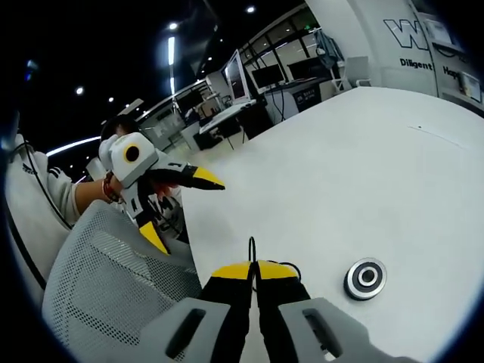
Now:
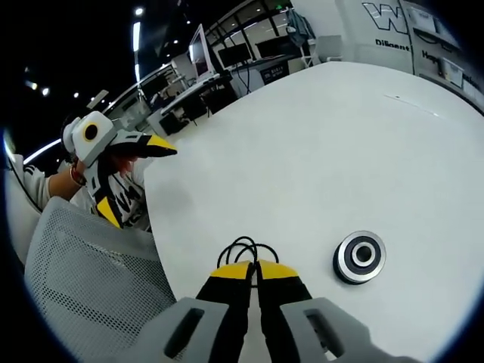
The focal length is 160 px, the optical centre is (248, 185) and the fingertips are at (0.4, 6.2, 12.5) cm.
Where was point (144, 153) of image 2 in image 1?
[188, 183]
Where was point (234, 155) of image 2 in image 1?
[268, 184]
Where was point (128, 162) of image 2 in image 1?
[167, 188]
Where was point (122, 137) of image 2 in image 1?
[165, 163]
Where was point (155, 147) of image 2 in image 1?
[201, 180]
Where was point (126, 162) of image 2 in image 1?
[165, 187]
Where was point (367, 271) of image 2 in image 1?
[370, 289]
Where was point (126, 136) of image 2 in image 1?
[169, 163]
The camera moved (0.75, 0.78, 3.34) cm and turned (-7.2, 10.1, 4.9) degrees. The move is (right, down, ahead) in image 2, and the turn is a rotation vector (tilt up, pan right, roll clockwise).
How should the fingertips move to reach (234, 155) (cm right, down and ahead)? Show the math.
Same point in image 1: (268, 184)
Lens distortion: small
Corrected for the turn = (268, 184) rotated by (7.2, -10.1, -4.9) degrees = (239, 163)
Parallax in y = 163 - 155 = 8 px, too small to triangulate
Depth ~ 26.7 cm
Right of the camera = (x - centre x) * depth / focal length = (234 - 248) * 26.7 / 160 = -2.3 cm
Down from the camera = (y - centre y) * depth / focal length = (155 - 185) * 26.7 / 160 = -5.0 cm
Offset = (right, down, depth) - fingertips = (-2.3, -5.0, 26.7) - (0.4, 6.2, 12.5) = (-2.7, -11.2, 14.2) cm
Would closing now pinch that exact spot? no
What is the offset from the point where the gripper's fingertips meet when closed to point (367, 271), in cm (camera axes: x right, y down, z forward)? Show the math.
Same point in image 1: (370, 289)
Lens distortion: too large to triangulate
Depth ~ 7.8 cm
Right of the camera ~ 8.3 cm
Down from the camera ~ 6.1 cm
Offset = (right, down, depth) - fingertips = (8.3, 6.1, 7.8) - (0.4, 6.2, 12.5) = (7.9, -0.1, -4.7) cm
Would closing now pinch that exact spot? no
